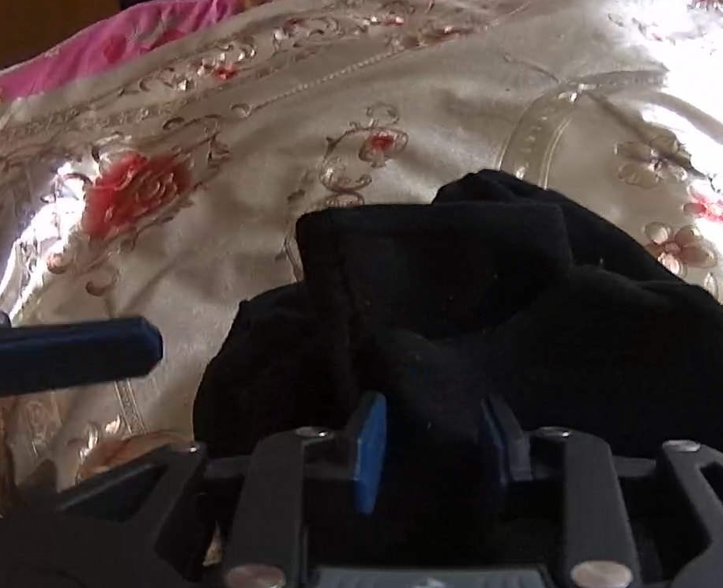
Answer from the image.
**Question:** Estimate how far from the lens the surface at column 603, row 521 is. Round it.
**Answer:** I'd say 0.06 meters.

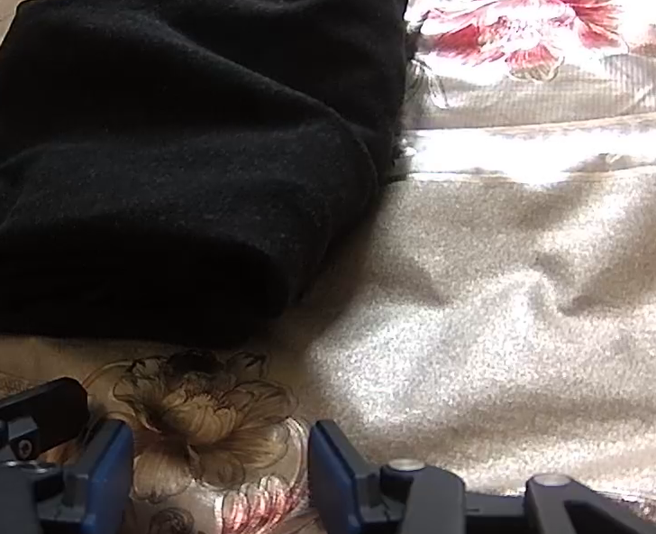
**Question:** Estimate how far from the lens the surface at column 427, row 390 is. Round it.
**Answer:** I'd say 0.19 meters.

